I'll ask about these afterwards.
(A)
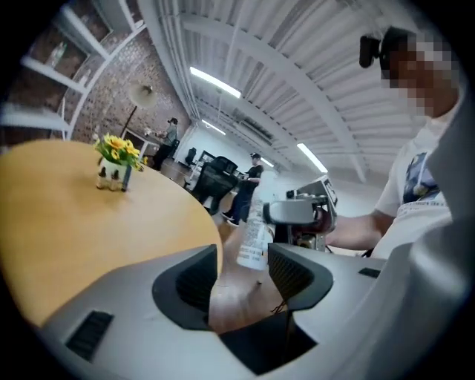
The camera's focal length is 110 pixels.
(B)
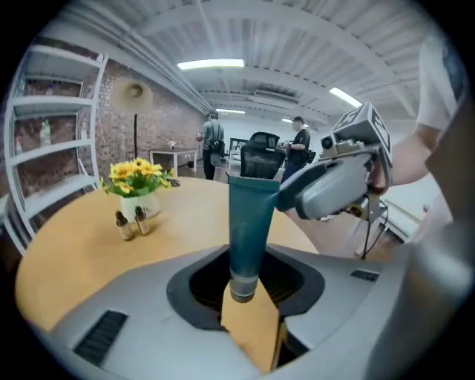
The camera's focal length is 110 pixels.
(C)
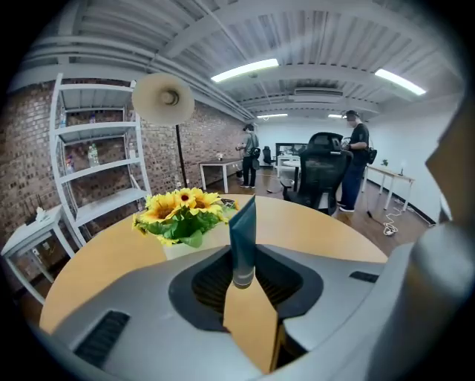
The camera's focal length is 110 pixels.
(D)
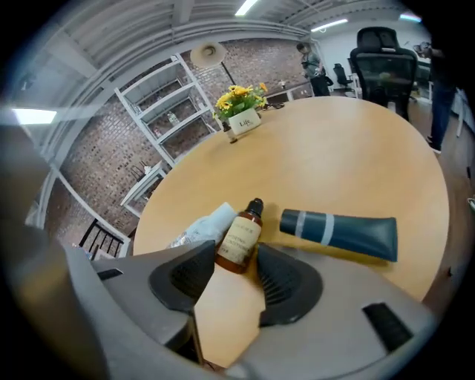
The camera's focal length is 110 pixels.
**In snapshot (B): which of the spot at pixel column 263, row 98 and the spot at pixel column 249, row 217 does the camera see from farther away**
the spot at pixel column 263, row 98

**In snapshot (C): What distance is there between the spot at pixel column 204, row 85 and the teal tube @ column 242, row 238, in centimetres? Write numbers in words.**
three hundred sixteen centimetres

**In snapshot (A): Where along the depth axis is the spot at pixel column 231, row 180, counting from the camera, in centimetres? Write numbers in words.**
one hundred thirty-nine centimetres

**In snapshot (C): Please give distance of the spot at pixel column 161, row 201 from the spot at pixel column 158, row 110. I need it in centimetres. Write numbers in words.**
twenty-four centimetres

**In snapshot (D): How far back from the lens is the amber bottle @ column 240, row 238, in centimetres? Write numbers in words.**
eleven centimetres

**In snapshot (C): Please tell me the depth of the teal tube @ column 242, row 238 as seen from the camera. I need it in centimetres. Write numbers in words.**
eight centimetres

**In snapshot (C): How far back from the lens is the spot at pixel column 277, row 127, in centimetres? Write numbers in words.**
four hundred forty-four centimetres

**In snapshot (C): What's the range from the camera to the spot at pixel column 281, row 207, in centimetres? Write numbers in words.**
forty-eight centimetres

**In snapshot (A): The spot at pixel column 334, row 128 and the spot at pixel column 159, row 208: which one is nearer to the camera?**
the spot at pixel column 159, row 208

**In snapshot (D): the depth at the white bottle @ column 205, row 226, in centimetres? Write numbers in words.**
twelve centimetres

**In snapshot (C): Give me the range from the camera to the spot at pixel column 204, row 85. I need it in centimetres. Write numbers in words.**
two hundred centimetres

